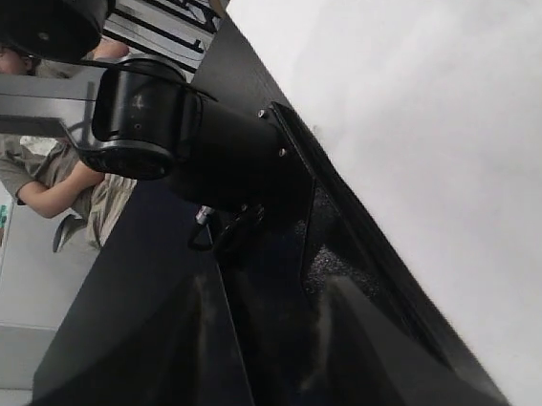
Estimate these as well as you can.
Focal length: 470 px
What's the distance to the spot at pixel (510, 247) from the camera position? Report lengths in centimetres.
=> 24.9 cm
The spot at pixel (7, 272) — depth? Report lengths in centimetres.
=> 158.5 cm
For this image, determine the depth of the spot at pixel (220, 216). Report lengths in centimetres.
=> 48.8 cm
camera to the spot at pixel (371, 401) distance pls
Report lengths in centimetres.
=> 8.0 cm
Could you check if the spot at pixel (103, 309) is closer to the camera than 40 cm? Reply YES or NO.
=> NO
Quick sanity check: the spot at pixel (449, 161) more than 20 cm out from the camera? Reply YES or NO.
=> YES
